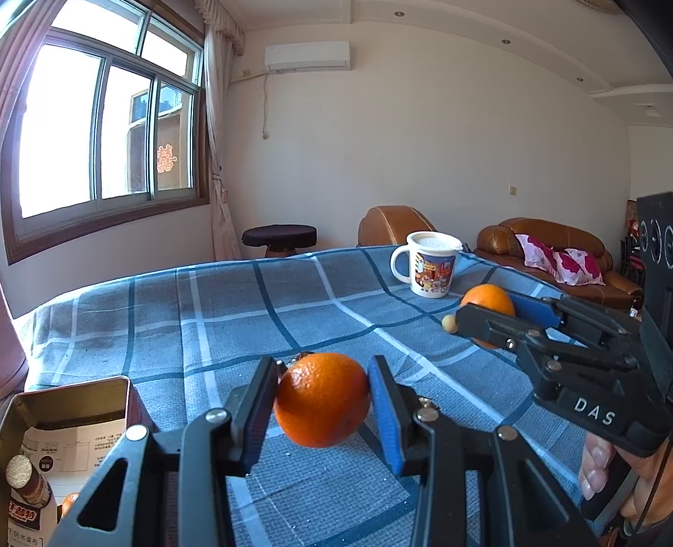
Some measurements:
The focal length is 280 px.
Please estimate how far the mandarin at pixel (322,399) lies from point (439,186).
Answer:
~2.66 m
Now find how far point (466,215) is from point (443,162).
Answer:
~0.57 m
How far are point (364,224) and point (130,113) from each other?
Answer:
~1.82 m
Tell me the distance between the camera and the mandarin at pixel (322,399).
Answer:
~0.10 m
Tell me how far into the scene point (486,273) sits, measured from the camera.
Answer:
~0.47 m
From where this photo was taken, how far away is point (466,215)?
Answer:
~2.48 m
